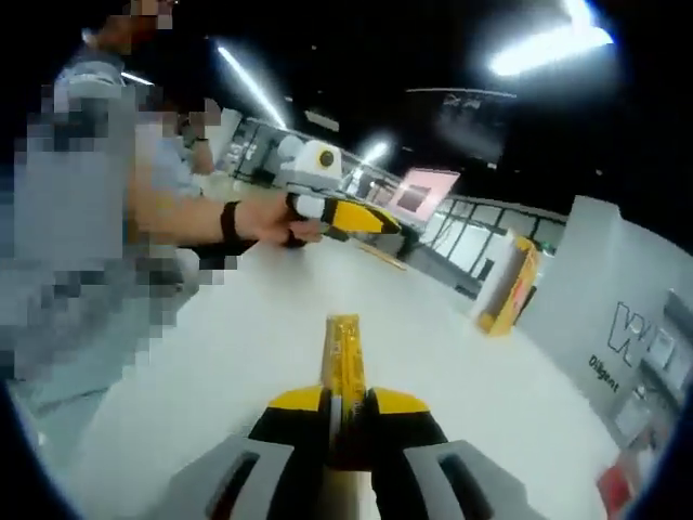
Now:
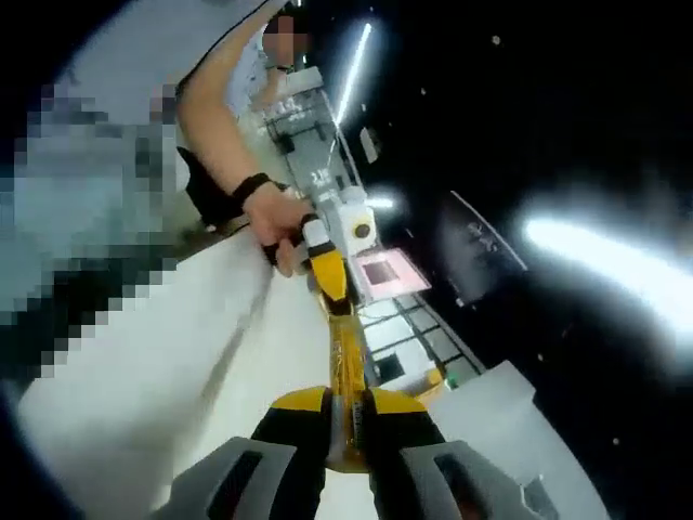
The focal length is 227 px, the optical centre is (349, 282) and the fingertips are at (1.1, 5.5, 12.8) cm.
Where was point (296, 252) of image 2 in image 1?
[313, 225]
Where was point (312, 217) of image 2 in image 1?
[293, 196]
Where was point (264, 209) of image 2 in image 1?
[252, 221]
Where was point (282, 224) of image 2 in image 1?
[276, 218]
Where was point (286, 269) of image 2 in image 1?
[315, 237]
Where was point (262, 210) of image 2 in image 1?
[252, 223]
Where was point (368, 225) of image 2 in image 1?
[328, 151]
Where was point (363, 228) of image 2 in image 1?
[325, 155]
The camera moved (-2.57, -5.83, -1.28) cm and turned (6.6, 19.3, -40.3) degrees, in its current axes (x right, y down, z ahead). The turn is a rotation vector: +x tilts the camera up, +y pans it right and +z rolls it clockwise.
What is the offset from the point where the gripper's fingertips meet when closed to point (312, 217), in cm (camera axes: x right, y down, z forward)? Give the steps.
Match in image 1: (293, 196)
Lens distortion: too large to triangulate
Depth by eye: about 27.0 cm
Right of the camera: about -4.6 cm
Down from the camera: about -8.0 cm
Offset = (right, down, depth) - fingertips = (-4.6, -8.0, 27.0) - (1.1, 5.5, 12.8) = (-5.7, -13.5, 14.2) cm
Between the fingers? no
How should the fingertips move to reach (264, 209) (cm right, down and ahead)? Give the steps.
Match in image 1: (252, 221)
Lens distortion: too large to triangulate
Depth by eye: about 28.5 cm
Right of the camera: about -11.7 cm
Down from the camera: about -10.0 cm
Offset = (right, down, depth) - fingertips = (-11.7, -10.0, 28.5) - (1.1, 5.5, 12.8) = (-12.8, -15.5, 15.7) cm
Between the fingers? no
